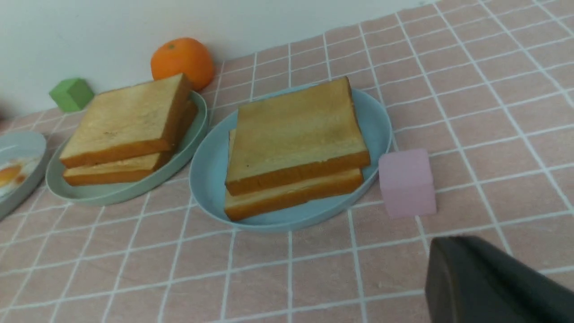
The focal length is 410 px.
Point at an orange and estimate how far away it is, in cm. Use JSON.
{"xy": [182, 56], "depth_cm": 57.1}
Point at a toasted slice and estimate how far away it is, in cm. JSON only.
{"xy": [250, 204], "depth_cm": 37.2}
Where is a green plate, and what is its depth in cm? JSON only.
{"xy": [108, 194], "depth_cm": 44.4}
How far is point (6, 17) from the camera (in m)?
0.582
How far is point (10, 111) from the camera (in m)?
0.692
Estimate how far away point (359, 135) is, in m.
0.366
